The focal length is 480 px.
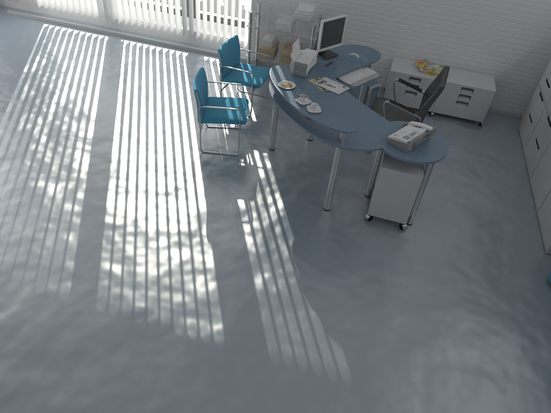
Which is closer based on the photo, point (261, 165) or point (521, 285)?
point (521, 285)

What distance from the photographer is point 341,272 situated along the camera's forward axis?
387 cm

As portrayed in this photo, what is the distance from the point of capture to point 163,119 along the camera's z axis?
211 inches

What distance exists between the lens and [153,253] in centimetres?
385

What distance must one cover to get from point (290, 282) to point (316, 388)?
2.90ft

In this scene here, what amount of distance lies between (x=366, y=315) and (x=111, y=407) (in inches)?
72.8

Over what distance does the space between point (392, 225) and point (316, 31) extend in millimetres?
2892

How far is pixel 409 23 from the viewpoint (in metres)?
5.78

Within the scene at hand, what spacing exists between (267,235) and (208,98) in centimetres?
179

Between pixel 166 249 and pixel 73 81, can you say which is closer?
pixel 166 249

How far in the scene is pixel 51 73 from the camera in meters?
5.94

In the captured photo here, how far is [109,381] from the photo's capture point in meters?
3.02

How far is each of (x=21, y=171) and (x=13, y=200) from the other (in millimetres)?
429

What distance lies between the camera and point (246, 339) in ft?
10.9

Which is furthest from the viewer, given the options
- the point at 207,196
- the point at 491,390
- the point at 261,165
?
the point at 261,165

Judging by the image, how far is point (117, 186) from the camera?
14.5ft

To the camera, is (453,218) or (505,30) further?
(505,30)

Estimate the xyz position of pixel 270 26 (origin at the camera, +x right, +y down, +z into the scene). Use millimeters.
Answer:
(-57, -2236, 5928)

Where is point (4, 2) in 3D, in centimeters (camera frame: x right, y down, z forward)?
(-420, -315, 738)

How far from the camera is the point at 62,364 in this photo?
10.1ft

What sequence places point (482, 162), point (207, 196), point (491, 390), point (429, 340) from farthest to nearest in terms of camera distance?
point (482, 162)
point (207, 196)
point (429, 340)
point (491, 390)

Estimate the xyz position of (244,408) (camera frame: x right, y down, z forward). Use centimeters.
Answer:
(-19, 125, 296)

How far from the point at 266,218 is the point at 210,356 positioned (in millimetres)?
1441
